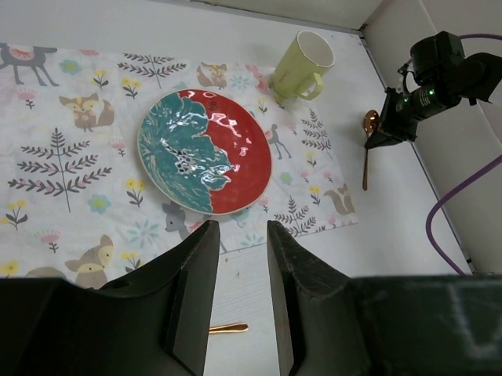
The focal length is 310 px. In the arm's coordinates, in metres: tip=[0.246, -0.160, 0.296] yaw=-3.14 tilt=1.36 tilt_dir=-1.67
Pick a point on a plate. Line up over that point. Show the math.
Plate: at (202, 146)
Where the gripper would land: (151, 294)
Gap right in the image: about 0.046 m
Gap up in the image: about 0.224 m
Image right, in the arm's axes = (cos(yaw), sin(yaw)) = (cos(-3.14), sin(-3.14)) = (-1.000, -0.002)
Image up, in the arm's axes = (-sin(yaw), cos(yaw)) = (0.002, -1.000)
Move = gap right * image right + gap up * image up = 0.046 * (-1.000, -0.002) + 0.224 * (0.002, -1.000) = (-0.046, -0.224) m
New position = tip + move = (0.246, -0.160) + (-0.046, -0.224) = (0.200, -0.384) m
Length of the move = sqrt((-0.046)^2 + (-0.224)^2) = 0.229 m
Already lined up (within 0.02 m)? 0.229 >= 0.02, so no
